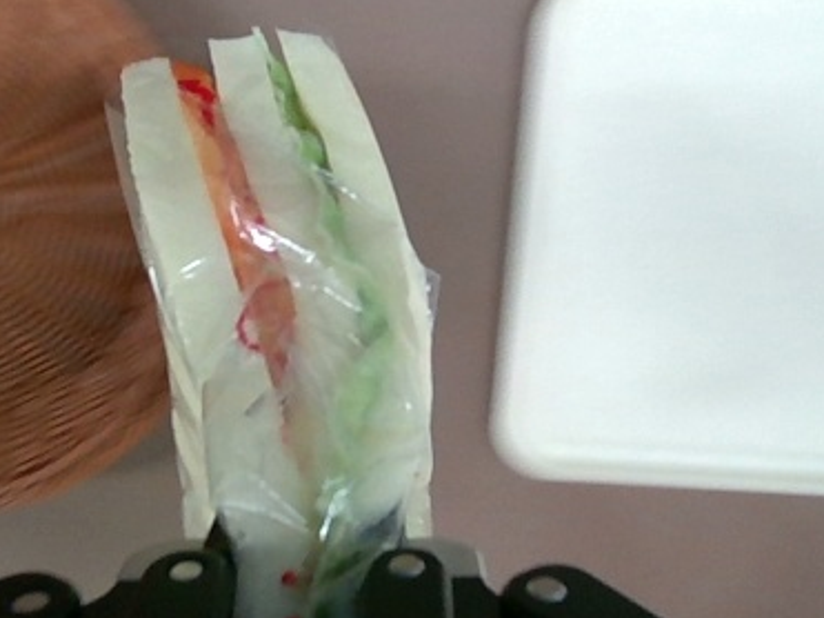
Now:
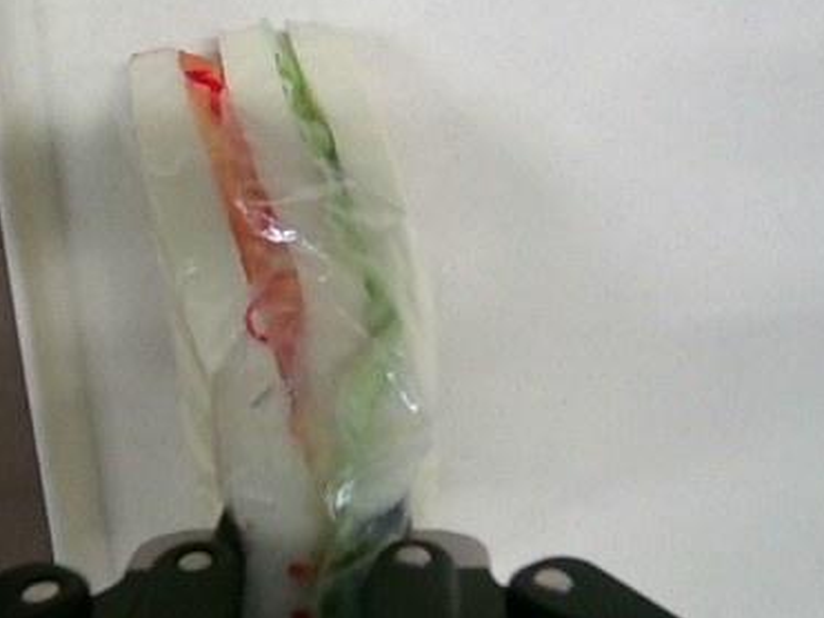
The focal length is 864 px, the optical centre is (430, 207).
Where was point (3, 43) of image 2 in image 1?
[540, 47]
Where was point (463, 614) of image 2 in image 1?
on the gripper
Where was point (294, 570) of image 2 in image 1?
moved
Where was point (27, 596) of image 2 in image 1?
on the gripper
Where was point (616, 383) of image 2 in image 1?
[822, 272]
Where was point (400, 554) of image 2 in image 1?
on the gripper
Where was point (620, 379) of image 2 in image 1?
out of view
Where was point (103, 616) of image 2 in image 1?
on the gripper
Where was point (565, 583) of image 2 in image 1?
on the gripper
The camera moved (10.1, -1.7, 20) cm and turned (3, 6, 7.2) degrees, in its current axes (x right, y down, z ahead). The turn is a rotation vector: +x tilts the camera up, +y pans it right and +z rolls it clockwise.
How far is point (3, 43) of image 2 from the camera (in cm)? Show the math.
In image 1: (540, 47)
Lens distortion: small
With the camera's turn undone = (540, 47) rotated by (-3, -6, -7.2) degrees = (431, 88)
Disparity in x = 431 - 3 = 428 px
Pixels from centre = 431 - 430 = 1 px
Depth = (focal length * move right - pixels from centre * move ahead) / disparity = (864 * 10.1 - 1 * 20) / 428 = (8726.4 - 20) / 428 = 8706.4 / 428 = 20.3 cm
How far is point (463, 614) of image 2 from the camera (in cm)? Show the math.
In image 1: it moves with the camera, so can't triangulate
Depth: about 11.1 cm
